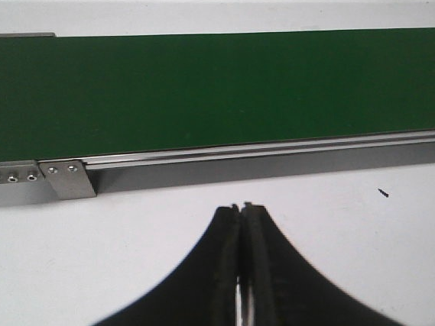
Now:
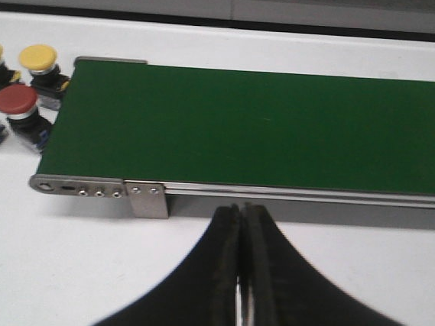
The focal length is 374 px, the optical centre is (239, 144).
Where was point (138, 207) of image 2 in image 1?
[61, 188]
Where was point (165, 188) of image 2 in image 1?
[86, 164]
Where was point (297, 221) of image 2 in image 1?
[230, 181]
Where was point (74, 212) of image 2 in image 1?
out of view
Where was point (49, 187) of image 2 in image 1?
out of view
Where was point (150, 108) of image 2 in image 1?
[60, 84]
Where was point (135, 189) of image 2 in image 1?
[51, 169]
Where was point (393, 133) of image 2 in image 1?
[312, 84]
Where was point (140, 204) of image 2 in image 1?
[61, 184]
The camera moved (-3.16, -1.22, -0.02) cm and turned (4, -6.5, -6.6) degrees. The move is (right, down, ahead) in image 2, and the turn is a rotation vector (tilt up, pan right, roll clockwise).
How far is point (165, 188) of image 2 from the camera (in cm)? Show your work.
Same point in image 1: (86, 164)
Lens distortion: small
With the camera's turn undone = (86, 164) rotated by (-4, 6.5, 6.6) degrees = (130, 174)
Shift in x = 130 - 165 = -35 px
Pixels from centre = 130 - 239 = -109 px
Depth = (focal length × move right - pixels from centre × move ahead) / shift = (374 × (-3.16) - (-109) × (-0.02)) / (-35) = (-1181.84 - 2.18) / (-35) = -1184.02 / (-35) = 33.8 cm
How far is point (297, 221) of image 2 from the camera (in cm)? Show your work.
Same point in image 1: (230, 181)
Lens distortion: small
With the camera's turn undone = (230, 181) rotated by (-4, 6.5, 6.6) degrees = (267, 209)
Shift in x = 267 - 297 = -30 px
Pixels from centre = 267 - 239 = 28 px
Depth = (focal length × move right - pixels from centre × move ahead) / shift = (374 × (-3.16) - 28 × (-0.02)) / (-30) = (-1181.84 - (-0.56)) / (-30) = -1181.28 / (-30) = 39.4 cm
